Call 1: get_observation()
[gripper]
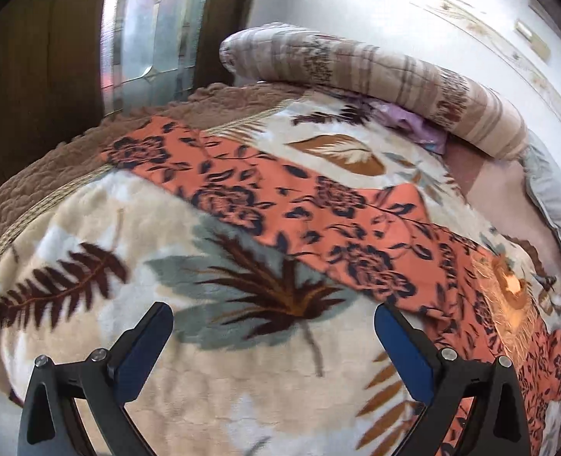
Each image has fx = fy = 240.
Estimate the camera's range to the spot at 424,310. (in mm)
165mm
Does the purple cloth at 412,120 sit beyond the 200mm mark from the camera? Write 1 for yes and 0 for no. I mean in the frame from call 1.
1
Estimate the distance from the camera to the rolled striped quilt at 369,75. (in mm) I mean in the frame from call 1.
369mm
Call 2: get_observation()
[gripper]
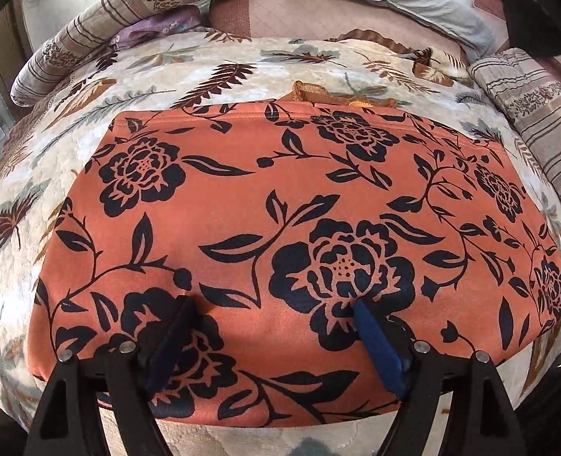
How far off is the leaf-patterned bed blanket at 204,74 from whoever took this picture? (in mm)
285mm
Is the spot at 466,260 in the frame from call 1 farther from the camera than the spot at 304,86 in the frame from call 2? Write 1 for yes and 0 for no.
1
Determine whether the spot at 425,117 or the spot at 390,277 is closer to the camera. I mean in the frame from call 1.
the spot at 390,277
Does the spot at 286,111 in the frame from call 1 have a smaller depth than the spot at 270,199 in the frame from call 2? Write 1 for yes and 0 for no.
0
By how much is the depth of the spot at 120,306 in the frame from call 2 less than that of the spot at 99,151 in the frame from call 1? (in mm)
118mm
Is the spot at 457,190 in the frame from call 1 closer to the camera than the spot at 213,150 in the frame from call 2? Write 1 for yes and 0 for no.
0
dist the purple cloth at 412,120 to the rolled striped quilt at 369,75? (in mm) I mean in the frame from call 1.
130mm
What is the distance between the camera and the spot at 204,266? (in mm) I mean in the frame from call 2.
112mm
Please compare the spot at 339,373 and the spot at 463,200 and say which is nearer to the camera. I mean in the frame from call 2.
the spot at 339,373
